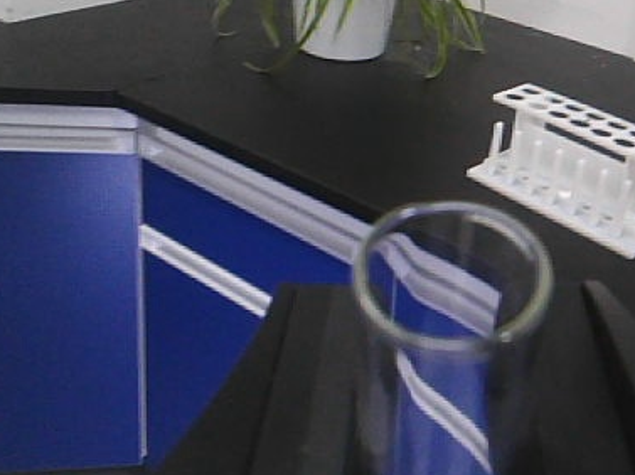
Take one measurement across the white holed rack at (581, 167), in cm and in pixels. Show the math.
Physical span ≈ 13.4 cm
Edges: (559, 222), (604, 113)
Span in the image = sqrt((604 - 559)^2 + (222 - 113)^2) = 118 px
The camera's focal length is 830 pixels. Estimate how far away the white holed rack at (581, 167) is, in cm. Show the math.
Distance = focal length * physical span / span in the image = 830 * 13.4 / 118 = 94.3 cm
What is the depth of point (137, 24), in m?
1.301
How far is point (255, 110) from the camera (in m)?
1.067
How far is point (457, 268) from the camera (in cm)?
10.6
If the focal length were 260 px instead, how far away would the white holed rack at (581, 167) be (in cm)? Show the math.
Distance = focal length * physical span / span in the image = 260 * 13.4 / 118 = 29.5 cm
